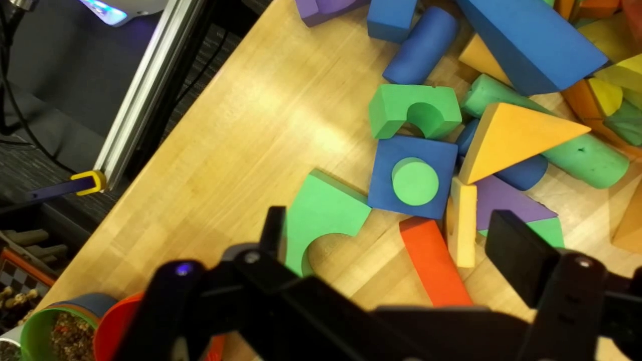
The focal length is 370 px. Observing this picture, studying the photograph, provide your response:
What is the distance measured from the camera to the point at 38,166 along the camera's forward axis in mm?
1542

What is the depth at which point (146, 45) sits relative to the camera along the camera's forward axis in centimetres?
44.6

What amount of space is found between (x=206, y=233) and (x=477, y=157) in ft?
1.043

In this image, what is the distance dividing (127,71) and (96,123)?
82 mm

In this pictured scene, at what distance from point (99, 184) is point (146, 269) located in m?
0.122

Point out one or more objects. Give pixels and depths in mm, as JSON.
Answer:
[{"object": "tabletop", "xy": [215, 166], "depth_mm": 433}, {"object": "red block", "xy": [436, 265], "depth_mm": 376}, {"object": "green cylinder", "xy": [416, 181], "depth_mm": 316}, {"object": "blue square block", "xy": [384, 167], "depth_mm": 365}, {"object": "large green arch", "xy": [316, 210], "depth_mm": 384}, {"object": "small green arch", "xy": [416, 94], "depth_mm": 338}]

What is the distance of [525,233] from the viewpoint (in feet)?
0.440

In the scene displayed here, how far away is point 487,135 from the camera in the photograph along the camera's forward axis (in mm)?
304

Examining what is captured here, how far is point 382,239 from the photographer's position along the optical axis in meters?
0.418

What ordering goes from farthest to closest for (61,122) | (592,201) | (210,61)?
(210,61) → (61,122) → (592,201)

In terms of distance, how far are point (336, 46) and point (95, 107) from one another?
1.055 ft

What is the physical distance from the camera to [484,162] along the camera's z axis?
309mm

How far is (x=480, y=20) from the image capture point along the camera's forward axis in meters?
0.308

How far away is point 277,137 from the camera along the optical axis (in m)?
0.416

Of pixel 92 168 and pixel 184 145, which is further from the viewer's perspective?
pixel 92 168

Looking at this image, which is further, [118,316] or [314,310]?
[118,316]

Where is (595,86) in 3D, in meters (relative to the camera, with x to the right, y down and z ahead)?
(0.239, -0.082, 0.322)

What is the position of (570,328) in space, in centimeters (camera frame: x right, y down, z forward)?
(5.4, 3.2, 8.0)
